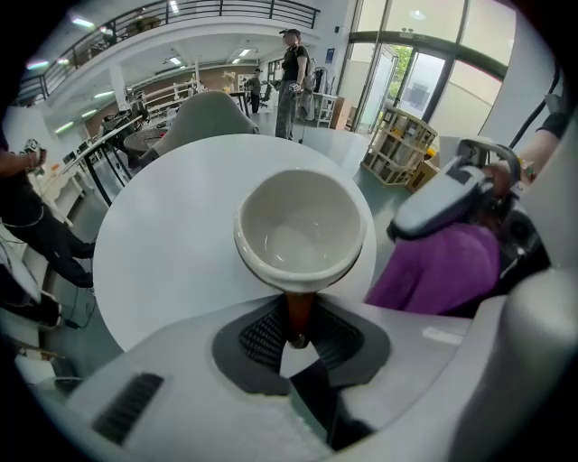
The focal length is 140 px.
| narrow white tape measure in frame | no |
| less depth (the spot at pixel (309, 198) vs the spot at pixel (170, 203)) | spot at pixel (309, 198) |
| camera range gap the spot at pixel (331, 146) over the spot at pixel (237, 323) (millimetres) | 2030 |
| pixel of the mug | (302, 226) |
